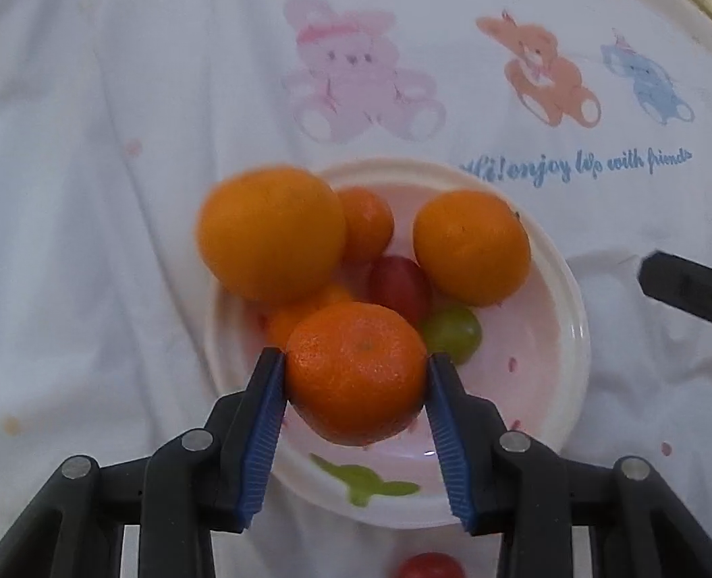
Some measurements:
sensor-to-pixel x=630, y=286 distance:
24.1 cm.
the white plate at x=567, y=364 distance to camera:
20.4 cm.
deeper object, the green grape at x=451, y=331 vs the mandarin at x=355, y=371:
The green grape.
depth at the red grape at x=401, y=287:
20.4 cm.
